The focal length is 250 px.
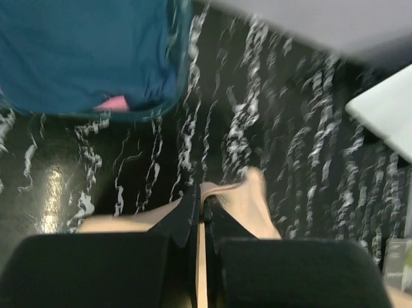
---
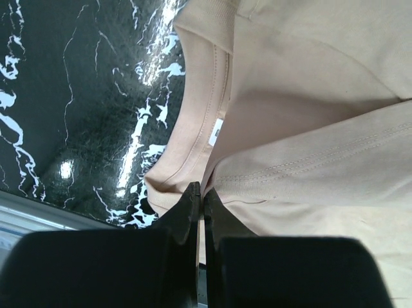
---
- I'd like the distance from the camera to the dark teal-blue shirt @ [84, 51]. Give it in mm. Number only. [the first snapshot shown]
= 320
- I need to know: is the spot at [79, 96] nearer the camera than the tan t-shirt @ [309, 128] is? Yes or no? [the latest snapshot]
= No.
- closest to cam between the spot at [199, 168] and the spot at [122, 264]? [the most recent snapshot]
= spot at [122, 264]
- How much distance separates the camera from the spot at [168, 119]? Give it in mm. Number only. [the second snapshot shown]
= 207
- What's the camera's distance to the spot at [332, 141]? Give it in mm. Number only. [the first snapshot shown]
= 612
